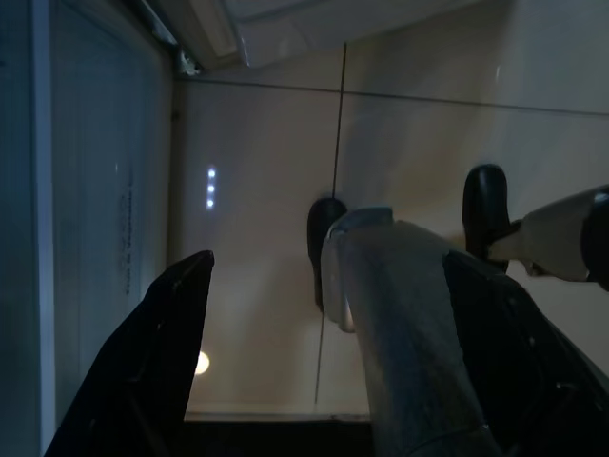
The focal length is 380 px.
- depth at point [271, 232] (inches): 24.0
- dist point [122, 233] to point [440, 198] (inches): 18.4
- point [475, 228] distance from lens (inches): 23.4
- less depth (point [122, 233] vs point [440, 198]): point [122, 233]
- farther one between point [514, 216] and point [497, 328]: point [514, 216]
